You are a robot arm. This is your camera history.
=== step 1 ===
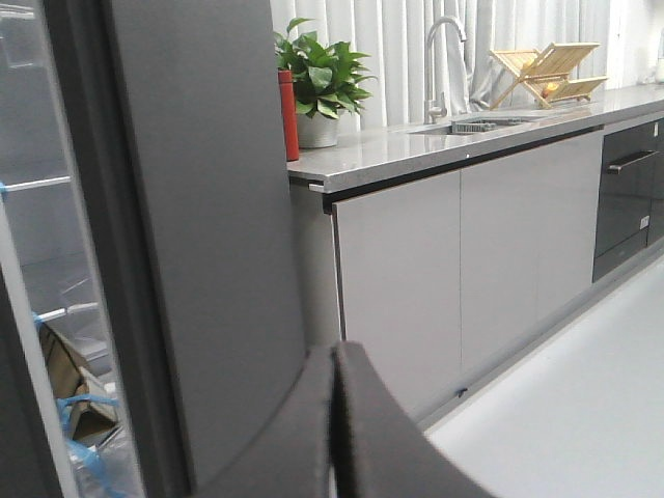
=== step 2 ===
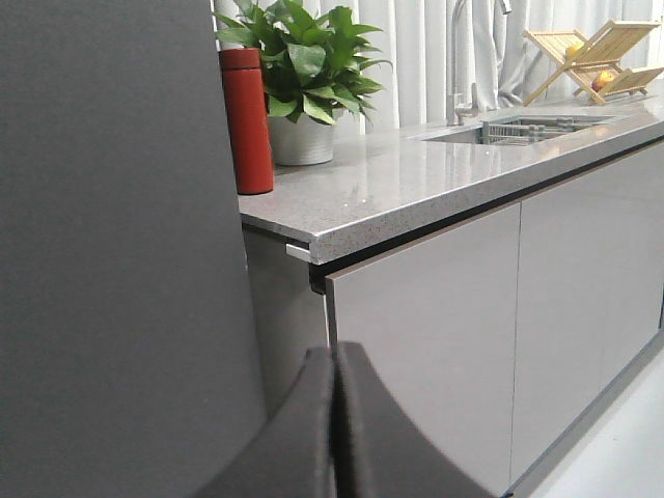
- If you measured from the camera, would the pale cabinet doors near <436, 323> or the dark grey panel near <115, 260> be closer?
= dark grey panel
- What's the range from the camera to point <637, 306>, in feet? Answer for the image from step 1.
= 7.7
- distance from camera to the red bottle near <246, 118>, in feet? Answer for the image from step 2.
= 2.7
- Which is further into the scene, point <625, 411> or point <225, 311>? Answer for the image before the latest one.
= point <625, 411>
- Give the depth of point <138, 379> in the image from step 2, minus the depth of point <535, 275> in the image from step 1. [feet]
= -4.5
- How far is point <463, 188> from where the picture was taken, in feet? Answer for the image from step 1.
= 4.8
